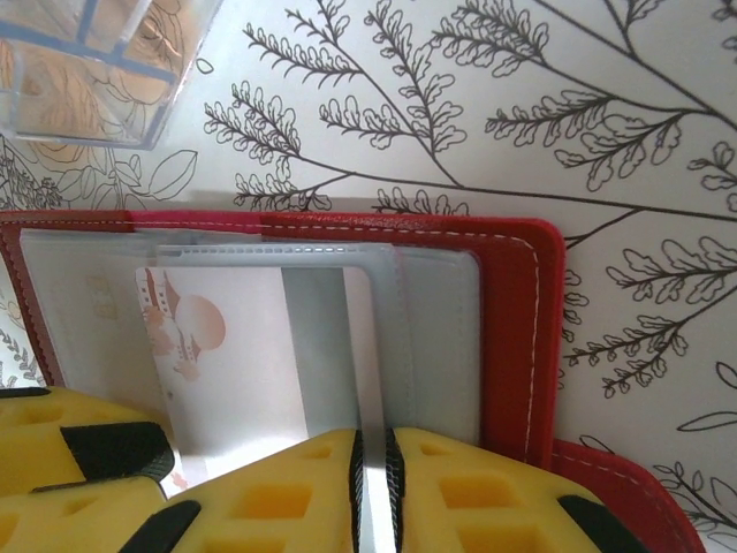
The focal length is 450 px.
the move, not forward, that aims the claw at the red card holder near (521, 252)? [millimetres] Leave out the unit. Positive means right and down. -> [+22, -45]
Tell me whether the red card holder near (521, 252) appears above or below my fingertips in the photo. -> above
